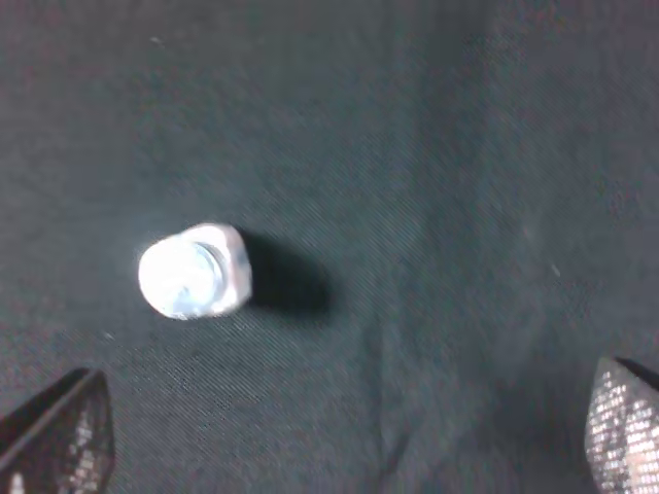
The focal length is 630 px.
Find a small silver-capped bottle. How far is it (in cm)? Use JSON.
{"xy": [196, 273], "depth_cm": 24.8}
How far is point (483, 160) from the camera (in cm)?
33.2
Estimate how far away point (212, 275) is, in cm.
24.9
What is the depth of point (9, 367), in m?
0.33
